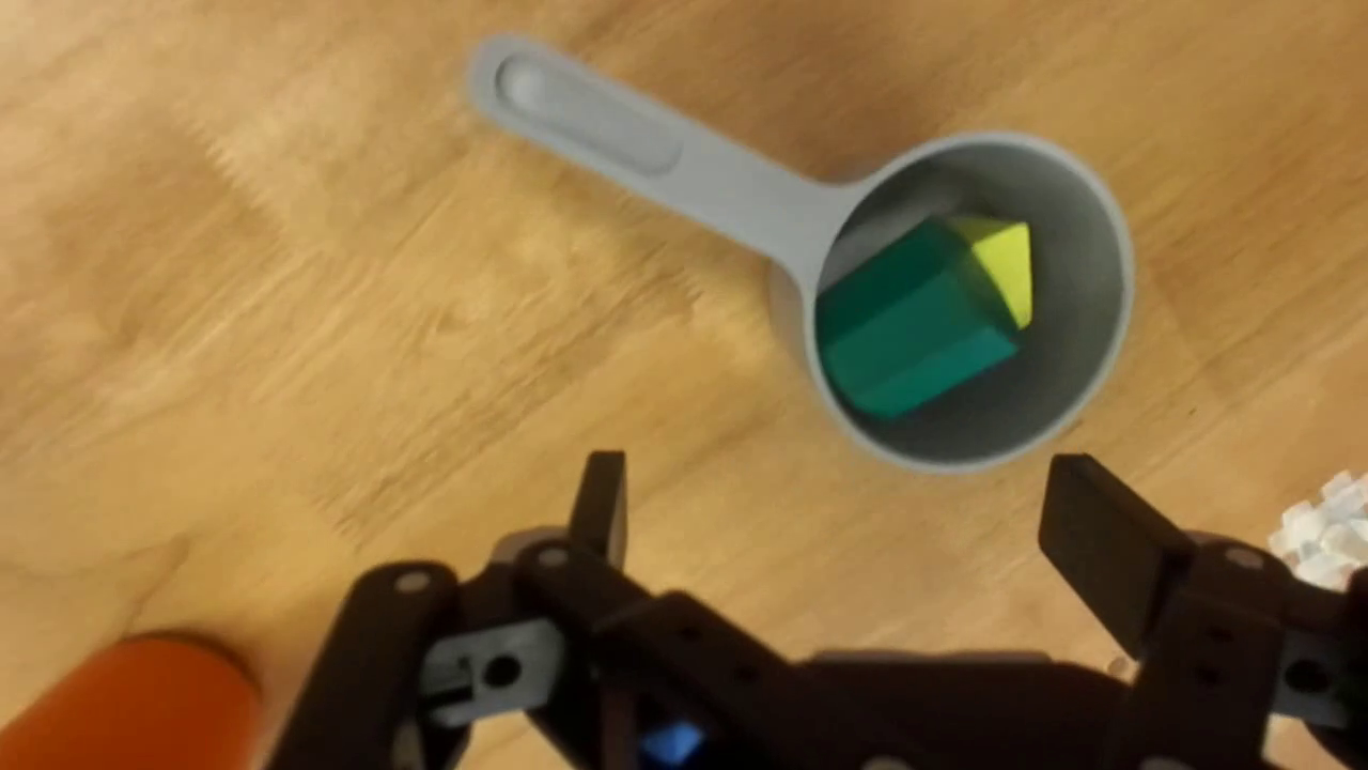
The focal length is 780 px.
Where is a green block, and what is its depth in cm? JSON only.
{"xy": [914, 317], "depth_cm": 20.6}
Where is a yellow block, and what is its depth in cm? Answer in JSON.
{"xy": [999, 239], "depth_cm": 20.5}
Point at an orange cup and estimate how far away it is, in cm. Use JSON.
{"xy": [154, 709], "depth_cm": 21.0}
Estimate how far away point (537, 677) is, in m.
0.116
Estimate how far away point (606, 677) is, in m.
0.095
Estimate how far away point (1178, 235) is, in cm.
26.0
